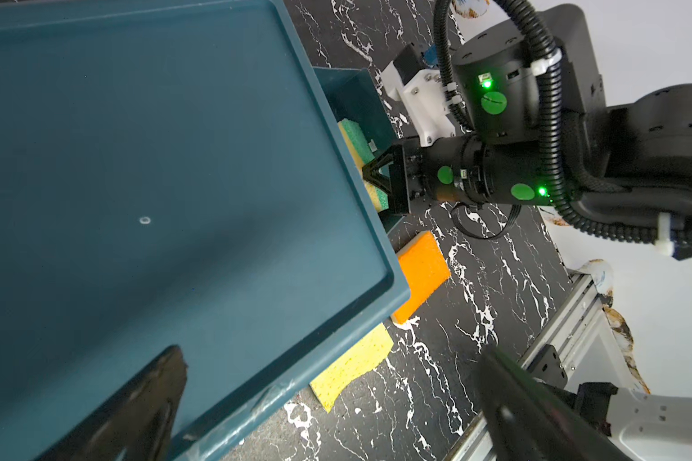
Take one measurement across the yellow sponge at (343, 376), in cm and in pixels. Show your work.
Real size ~ 10.9 cm
Endpoints: (318, 399), (390, 336)
Size in pixels = sqrt((390 - 318)**2 + (399 - 336)**2) = 96 px
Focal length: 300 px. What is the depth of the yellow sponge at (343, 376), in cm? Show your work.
Depth = focal length * real size / size in pixels = 300 * 10.9 / 96 = 34.1 cm
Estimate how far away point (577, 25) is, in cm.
15.8
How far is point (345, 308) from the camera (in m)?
0.152
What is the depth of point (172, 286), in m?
0.121
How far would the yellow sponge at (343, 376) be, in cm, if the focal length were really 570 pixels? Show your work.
Depth = focal length * real size / size in pixels = 570 * 10.9 / 96 = 64.7 cm
